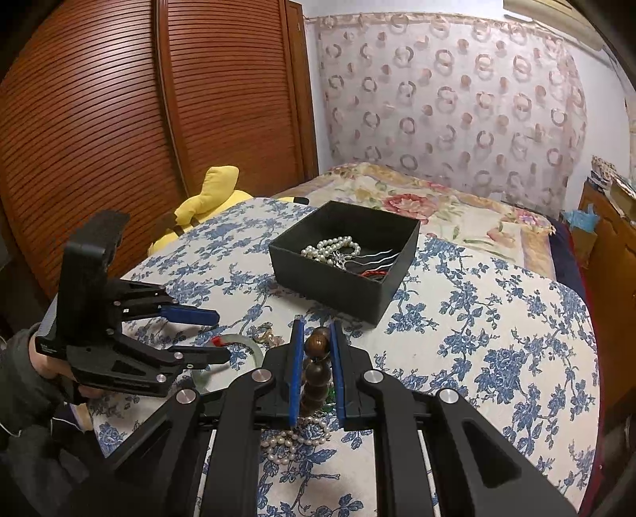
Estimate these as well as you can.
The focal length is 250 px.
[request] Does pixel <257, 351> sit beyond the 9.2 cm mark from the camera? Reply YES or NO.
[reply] YES
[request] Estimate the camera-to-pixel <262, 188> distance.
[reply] Roughly 116.5 cm
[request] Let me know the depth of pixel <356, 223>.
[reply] Roughly 32.4 cm
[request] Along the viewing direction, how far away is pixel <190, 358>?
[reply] Roughly 16.6 cm
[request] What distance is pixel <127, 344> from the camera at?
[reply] Roughly 13.6 cm
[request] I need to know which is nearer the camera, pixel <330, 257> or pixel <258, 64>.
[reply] Pixel <330, 257>
